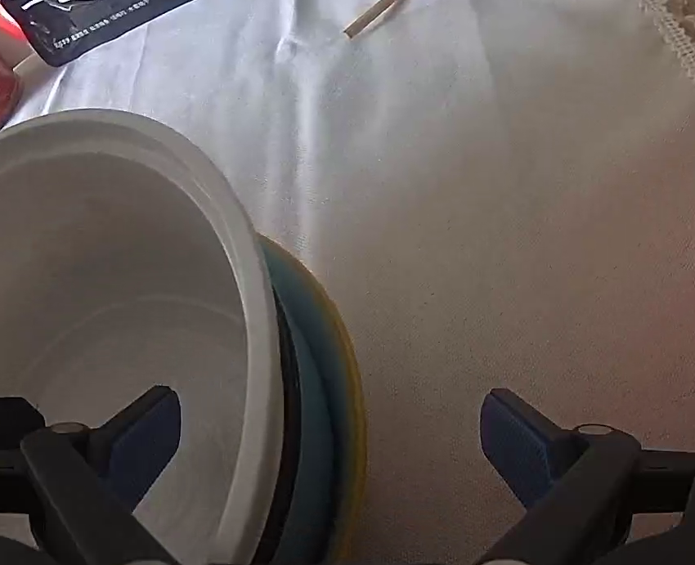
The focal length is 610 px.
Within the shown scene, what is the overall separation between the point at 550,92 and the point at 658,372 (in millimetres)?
128

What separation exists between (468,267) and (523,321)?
0.030 m

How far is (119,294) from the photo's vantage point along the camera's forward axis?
0.539 ft

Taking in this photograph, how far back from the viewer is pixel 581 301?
0.190 metres

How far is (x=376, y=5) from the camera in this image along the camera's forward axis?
1.008 ft

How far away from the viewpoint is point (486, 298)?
206 millimetres

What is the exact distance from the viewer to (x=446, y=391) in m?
0.195

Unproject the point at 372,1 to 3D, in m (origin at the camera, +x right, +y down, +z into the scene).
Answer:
(0.015, -0.161, 0.325)

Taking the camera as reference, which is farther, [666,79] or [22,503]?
[666,79]

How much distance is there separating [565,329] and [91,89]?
39.2cm

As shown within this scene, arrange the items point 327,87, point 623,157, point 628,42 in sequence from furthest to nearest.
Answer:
point 327,87 → point 628,42 → point 623,157

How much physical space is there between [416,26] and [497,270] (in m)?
0.155

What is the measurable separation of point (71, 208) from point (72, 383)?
0.052 meters

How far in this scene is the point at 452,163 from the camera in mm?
241

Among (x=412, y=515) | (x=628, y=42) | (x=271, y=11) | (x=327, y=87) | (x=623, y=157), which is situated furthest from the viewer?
(x=271, y=11)

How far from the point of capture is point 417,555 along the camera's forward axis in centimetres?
17.1

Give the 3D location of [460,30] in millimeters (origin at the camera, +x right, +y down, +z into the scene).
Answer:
(57, -124, 280)

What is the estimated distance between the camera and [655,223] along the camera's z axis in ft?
0.625

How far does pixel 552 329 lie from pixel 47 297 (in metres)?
0.155

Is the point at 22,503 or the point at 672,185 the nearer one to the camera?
the point at 22,503

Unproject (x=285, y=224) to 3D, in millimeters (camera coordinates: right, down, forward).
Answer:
(-27, -25, 263)

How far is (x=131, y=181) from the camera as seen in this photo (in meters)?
0.140
